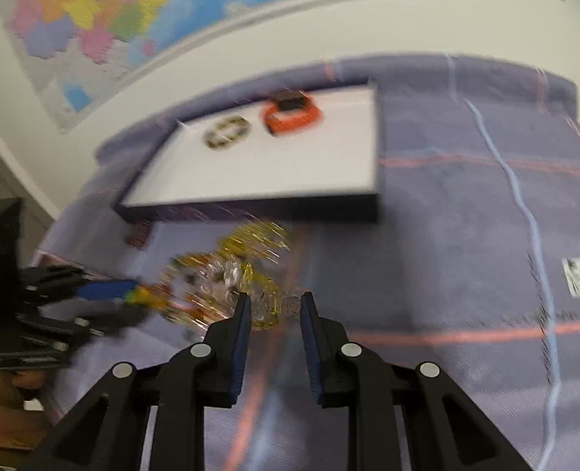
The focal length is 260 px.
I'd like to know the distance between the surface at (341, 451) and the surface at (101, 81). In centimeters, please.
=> around 70.3 centimeters
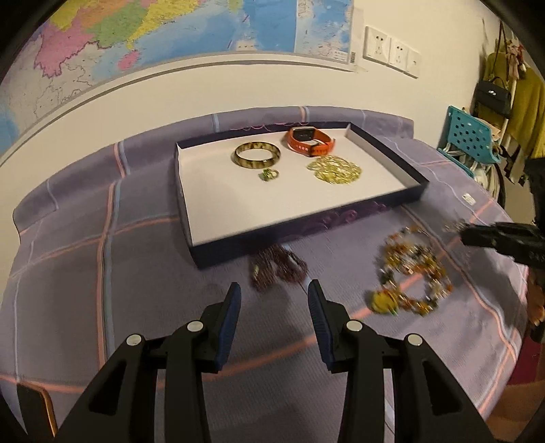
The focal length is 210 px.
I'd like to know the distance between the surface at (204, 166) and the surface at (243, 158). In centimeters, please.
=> around 5.3 centimeters
